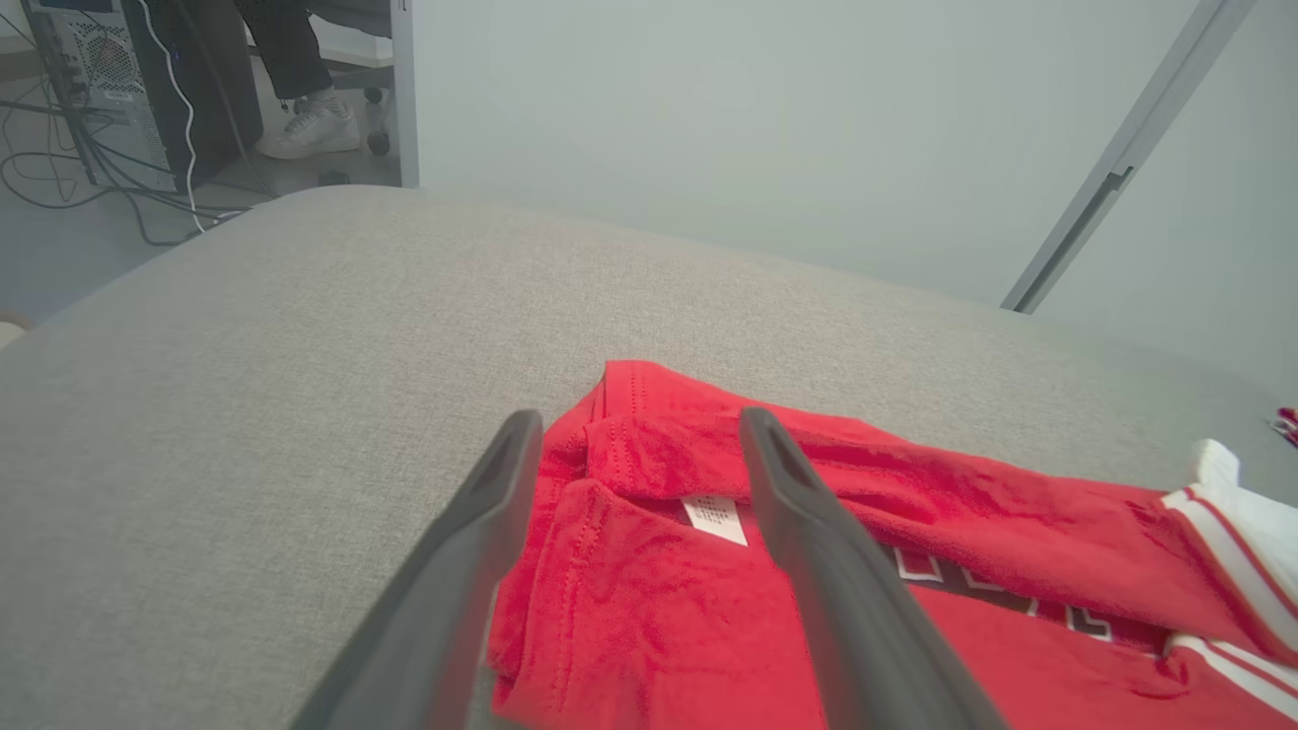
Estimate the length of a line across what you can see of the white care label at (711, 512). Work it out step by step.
Physical size: about 2.6 cm
Edge pixels: (683, 502), (740, 523)
Apparent size = sqrt((740 - 683)^2 + (523 - 502)^2) = 61 px
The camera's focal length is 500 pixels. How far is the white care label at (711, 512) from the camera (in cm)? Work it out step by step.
Depth = focal length * physical size / apparent size = 500 * 2.6 / 61 = 21.3 cm
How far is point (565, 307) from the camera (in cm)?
31.8
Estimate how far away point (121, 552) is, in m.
0.163
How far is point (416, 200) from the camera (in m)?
0.425
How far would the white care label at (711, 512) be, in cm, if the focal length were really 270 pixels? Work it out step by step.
Depth = focal length * physical size / apparent size = 270 * 2.6 / 61 = 11.5 cm
